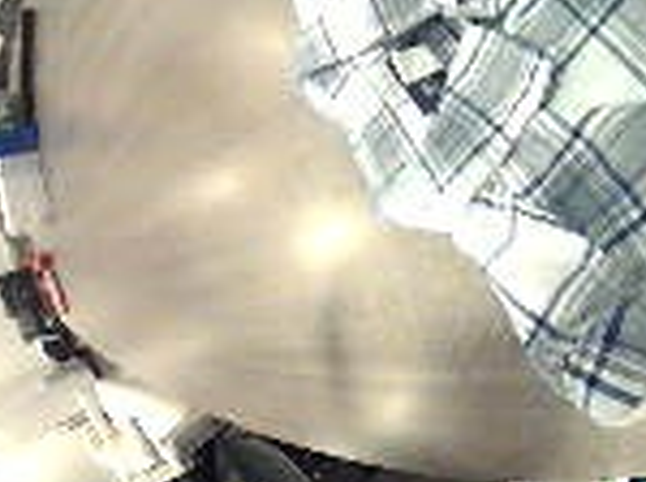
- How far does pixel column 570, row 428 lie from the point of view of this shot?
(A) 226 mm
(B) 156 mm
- B
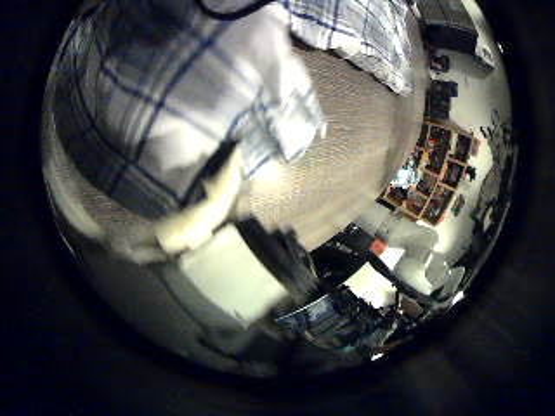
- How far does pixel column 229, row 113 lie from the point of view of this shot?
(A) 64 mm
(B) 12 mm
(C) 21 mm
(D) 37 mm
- A
